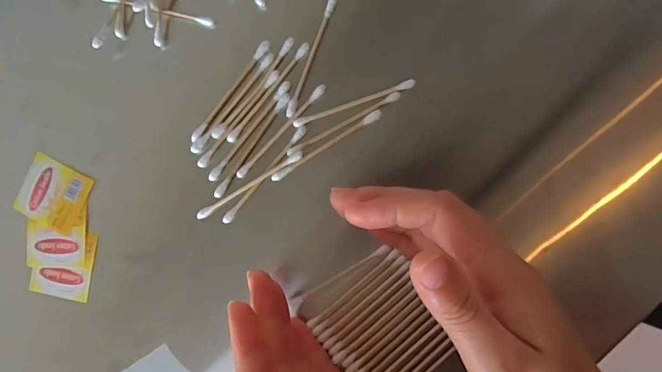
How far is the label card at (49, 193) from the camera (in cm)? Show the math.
Endpoints: (24, 178), (86, 207)
Real size ≈ 4.2 cm
Apparent size = √((86 − 24)² + (207 − 178)²) = 68 px
Focal length ≈ 430 px
Distance = focal length × real size / apparent size = 430 × 4.2 / 68 = 26.6 cm
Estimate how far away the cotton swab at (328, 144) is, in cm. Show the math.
Endpoints: (271, 180), (381, 111)
Real size ≈ 7.4 cm
Apparent size = √((381 − 271)² + (180 − 111)²) = 130 px
Distance = focal length × real size / apparent size = 430 × 7.4 / 130 = 24.5 cm
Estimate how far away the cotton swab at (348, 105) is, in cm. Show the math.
Endpoints: (292, 124), (415, 82)
Real size ≈ 7.5 cm
Apparent size = √((415 − 292)² + (124 − 82)²) = 130 px
Distance = focal length × real size / apparent size = 430 × 7.5 / 130 = 24.8 cm
